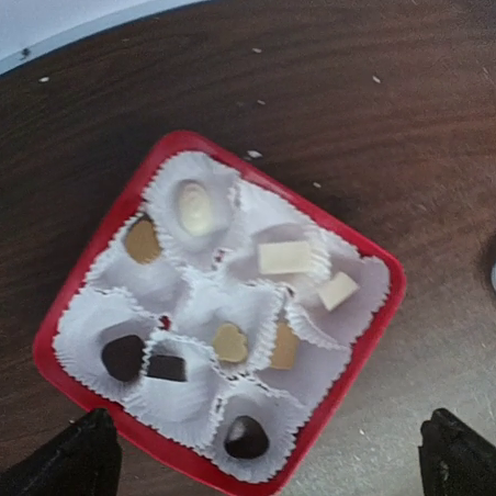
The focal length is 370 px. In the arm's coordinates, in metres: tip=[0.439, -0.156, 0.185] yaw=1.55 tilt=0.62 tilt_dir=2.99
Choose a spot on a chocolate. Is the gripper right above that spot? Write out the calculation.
Chocolate: at (229, 344)
Spot straight below the gripper: (249, 364)
Error right in the image ≈ -0.013 m
Error up in the image ≈ 0.014 m
Image right, in the arm's axes = (cos(yaw), sin(yaw)) = (cos(1.55), sin(1.55)) = (0.021, 1.000)
Image up, in the arm's axes = (-sin(yaw), cos(yaw)) = (-1.000, 0.021)
Move = error right × image right + error up × image up = -0.013 × (0.021, 1.000) + 0.014 × (-1.000, 0.021) = (-0.014, -0.013) m
Target = tip + move = (0.439, -0.156) + (-0.014, -0.013) = (0.425, -0.169) m
Length of the move = √((-0.014)² + (-0.013)²) = 0.019 m
Lined up (within 0.02 m)? 0.019 < 0.02, so yes
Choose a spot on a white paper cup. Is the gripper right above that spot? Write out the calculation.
White paper cup: at (93, 333)
Spot straight below the gripper: (249, 364)
Error right in the image ≈ -0.110 m
Error up in the image ≈ 0.017 m
Image right, in the arm's axes = (cos(yaw), sin(yaw)) = (cos(1.55), sin(1.55)) = (0.021, 1.000)
Image up, in the arm's axes = (-sin(yaw), cos(yaw)) = (-1.000, 0.021)
Move = error right × image right + error up × image up = -0.110 × (0.021, 1.000) + 0.017 × (-1.000, 0.021) = (-0.019, -0.110) m
Target = tip + move = (0.439, -0.156) + (-0.019, -0.110) = (0.420, -0.266) m
Length of the move = √((-0.019)² + (-0.110)²) = 0.112 m
Lined up (within 0.02 m)? 0.112 ≥ 0.02, so no
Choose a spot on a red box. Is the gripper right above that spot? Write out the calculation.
Red box: at (177, 146)
Spot straight below the gripper: (249, 364)
Error right in the image ≈ -0.051 m
Error up in the image ≈ 0.138 m
Image right, in the arm's axes = (cos(yaw), sin(yaw)) = (cos(1.55), sin(1.55)) = (0.021, 1.000)
Image up, in the arm's axes = (-sin(yaw), cos(yaw)) = (-1.000, 0.021)
Move = error right × image right + error up × image up = -0.051 × (0.021, 1.000) + 0.138 × (-1.000, 0.021) = (-0.139, -0.048) m
Target = tip + move = (0.439, -0.156) + (-0.139, -0.048) = (0.300, -0.204) m
Length of the move = √((-0.139)² + (-0.048)²) = 0.147 m
Lined up (within 0.02 m)? 0.147 ≥ 0.02, so no
